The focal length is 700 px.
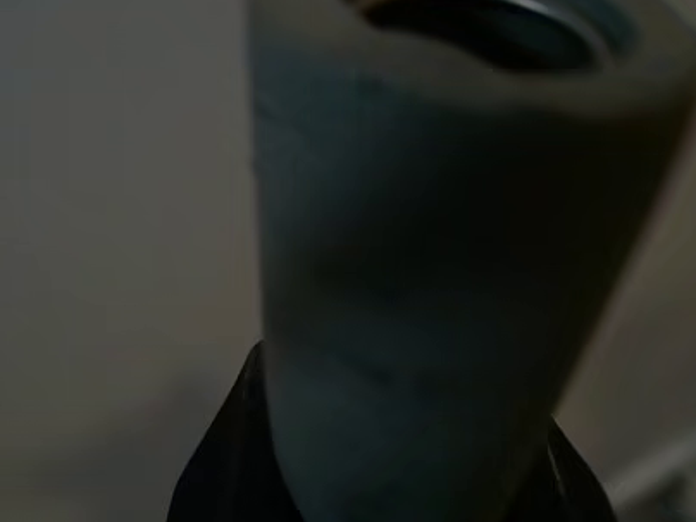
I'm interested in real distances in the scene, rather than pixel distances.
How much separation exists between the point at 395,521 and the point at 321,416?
0.012 meters

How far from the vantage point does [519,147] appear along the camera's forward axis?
4.7 cm

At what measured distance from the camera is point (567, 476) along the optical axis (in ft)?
0.235

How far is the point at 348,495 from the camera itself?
63mm

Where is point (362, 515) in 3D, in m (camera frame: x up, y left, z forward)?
(-0.023, -0.001, 0.063)

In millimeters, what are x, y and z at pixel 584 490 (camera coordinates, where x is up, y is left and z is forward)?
(-23, -24, 71)

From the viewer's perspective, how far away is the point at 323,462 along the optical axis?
0.063m

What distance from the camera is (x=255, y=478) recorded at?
2.62 inches

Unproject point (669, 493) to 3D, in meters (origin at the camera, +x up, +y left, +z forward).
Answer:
(-0.192, -0.264, 0.583)

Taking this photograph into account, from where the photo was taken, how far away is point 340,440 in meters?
0.061

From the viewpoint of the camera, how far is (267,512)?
0.064 metres

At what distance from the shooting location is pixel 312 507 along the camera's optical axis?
0.066 metres

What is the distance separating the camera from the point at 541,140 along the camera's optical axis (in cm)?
4.9
